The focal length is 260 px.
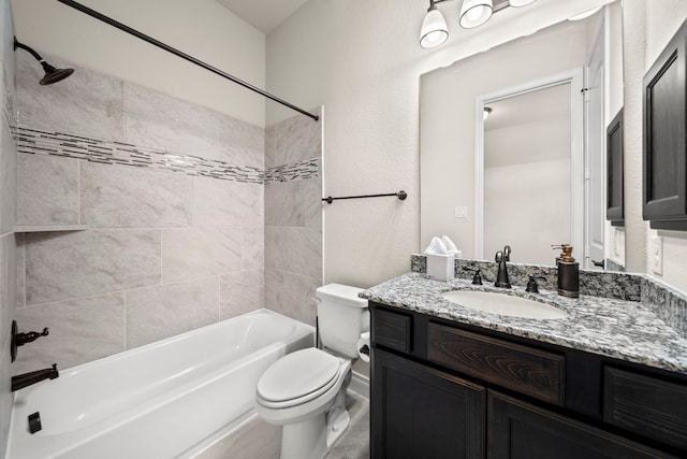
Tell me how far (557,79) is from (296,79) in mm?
1822

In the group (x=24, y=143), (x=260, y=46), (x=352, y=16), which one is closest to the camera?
(x=24, y=143)

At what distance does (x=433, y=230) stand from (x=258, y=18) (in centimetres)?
236

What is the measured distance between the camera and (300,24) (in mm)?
2143

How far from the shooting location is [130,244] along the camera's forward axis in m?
1.65

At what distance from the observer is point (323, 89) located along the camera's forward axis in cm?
199

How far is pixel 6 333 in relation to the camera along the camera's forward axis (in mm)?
979

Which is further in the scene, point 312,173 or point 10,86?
point 312,173

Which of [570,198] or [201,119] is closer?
[570,198]

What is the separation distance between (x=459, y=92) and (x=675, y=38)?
789mm

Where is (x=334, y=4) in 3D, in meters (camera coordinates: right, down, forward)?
(-0.07, -1.65, 1.89)

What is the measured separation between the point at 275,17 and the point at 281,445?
122 inches

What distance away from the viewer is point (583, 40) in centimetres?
106

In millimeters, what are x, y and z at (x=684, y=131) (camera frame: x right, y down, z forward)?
(804, -230, 606)

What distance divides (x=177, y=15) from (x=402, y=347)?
2607 millimetres

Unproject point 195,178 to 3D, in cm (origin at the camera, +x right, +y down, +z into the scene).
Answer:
(-112, -38, 196)

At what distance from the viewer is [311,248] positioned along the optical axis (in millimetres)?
2064

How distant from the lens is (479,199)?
1281 millimetres

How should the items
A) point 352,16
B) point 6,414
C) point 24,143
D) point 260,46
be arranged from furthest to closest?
point 260,46, point 352,16, point 24,143, point 6,414

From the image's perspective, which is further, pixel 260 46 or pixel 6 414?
pixel 260 46

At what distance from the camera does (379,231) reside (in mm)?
1695

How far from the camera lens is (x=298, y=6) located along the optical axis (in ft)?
6.97

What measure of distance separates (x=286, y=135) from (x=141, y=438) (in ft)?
6.83
